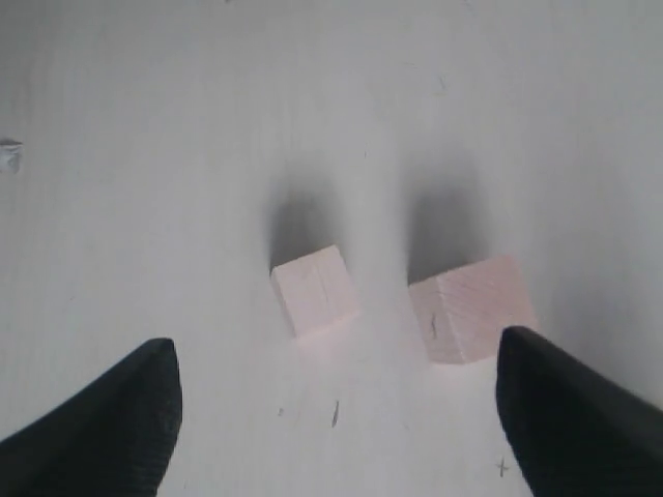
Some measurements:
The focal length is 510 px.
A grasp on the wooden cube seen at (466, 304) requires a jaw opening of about 6.5 centimetres.
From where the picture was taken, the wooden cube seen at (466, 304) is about 27.9 centimetres away.
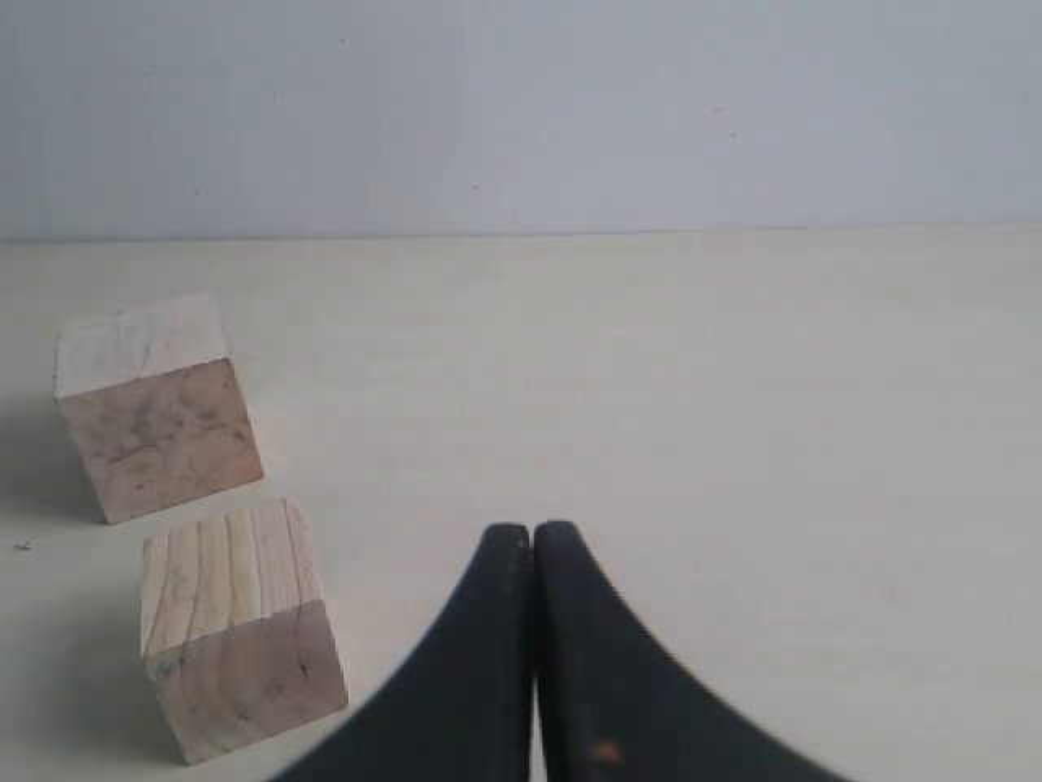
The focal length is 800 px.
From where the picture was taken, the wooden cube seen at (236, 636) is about 27.5 centimetres away.
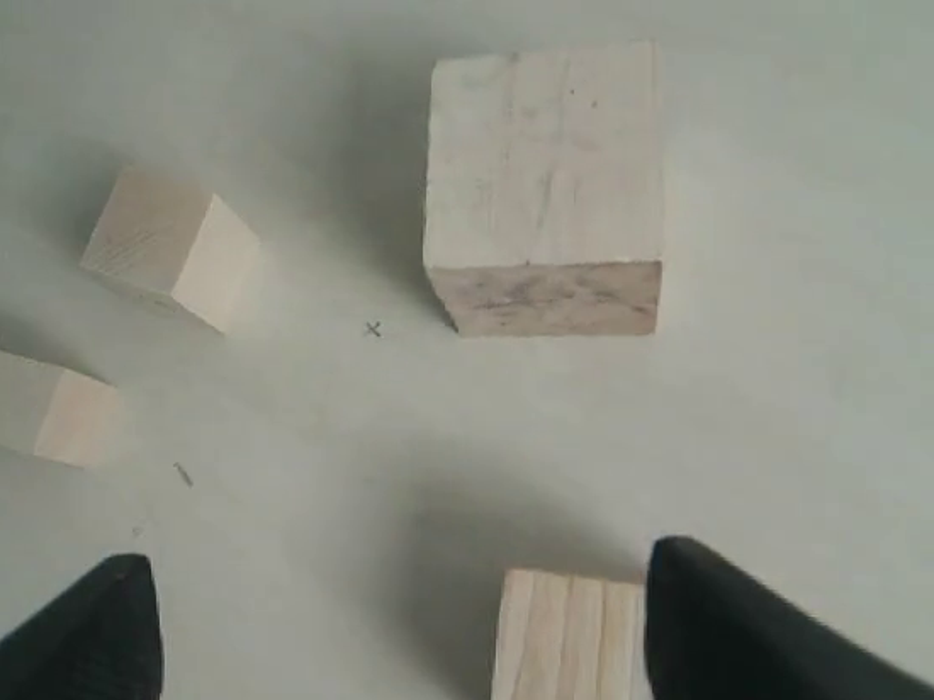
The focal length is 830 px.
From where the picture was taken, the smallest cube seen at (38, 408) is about 35.1 centimetres away.
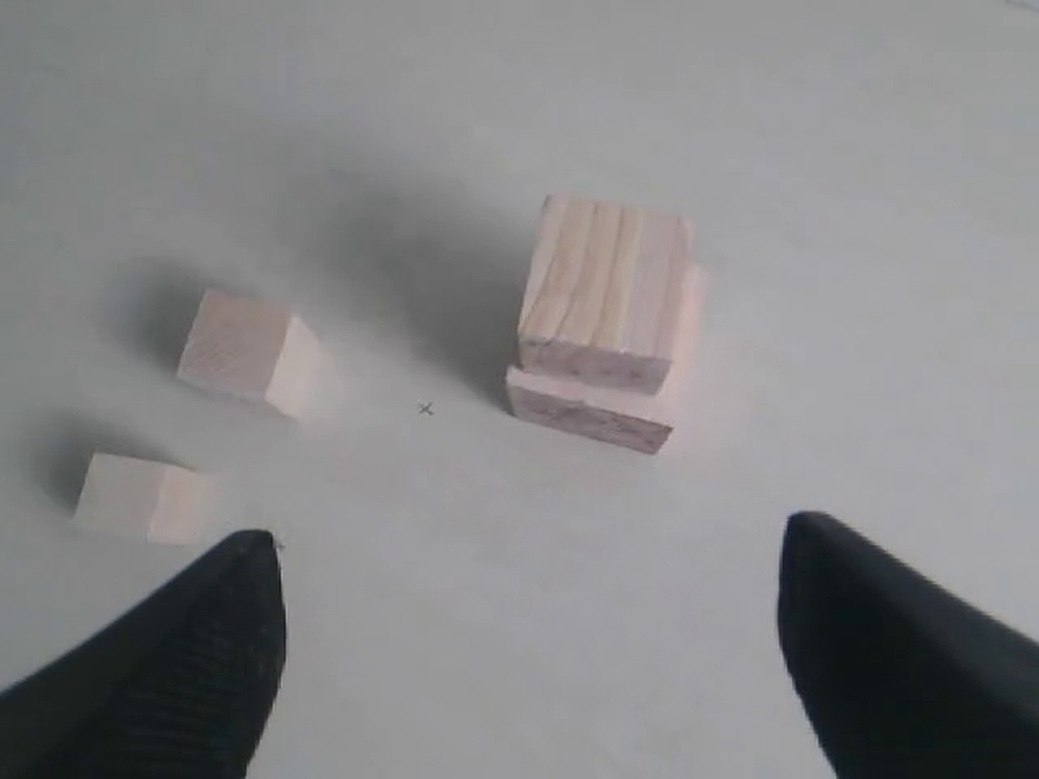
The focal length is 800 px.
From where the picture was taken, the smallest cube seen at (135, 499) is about 39.5 centimetres away.
